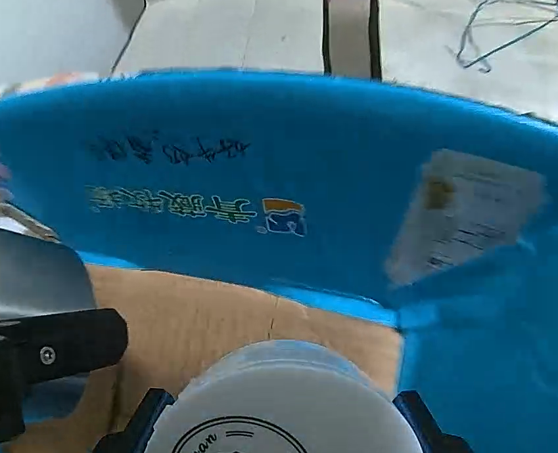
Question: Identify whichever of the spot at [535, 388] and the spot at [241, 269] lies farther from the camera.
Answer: the spot at [241, 269]

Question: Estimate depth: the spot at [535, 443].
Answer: 102 mm

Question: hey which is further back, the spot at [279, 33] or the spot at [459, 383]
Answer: the spot at [279, 33]

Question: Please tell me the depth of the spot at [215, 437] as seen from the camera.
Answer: 78 mm

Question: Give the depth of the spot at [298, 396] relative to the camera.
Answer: 79 mm

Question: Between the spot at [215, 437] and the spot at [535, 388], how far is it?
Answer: 109 mm

